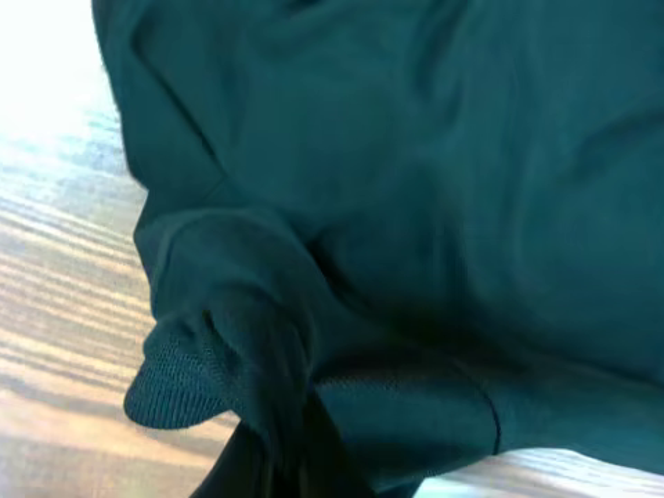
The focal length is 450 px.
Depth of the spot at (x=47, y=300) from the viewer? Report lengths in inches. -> 9.6 inches
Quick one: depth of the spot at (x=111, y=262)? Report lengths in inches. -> 9.7 inches
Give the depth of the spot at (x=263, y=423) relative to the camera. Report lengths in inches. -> 2.9 inches
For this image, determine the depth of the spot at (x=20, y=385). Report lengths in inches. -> 10.0 inches
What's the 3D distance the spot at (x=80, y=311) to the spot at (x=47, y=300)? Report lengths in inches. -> 0.8 inches
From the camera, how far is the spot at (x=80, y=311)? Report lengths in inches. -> 9.9 inches
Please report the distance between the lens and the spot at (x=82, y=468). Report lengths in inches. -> 11.0 inches
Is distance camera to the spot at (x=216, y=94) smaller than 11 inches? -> yes
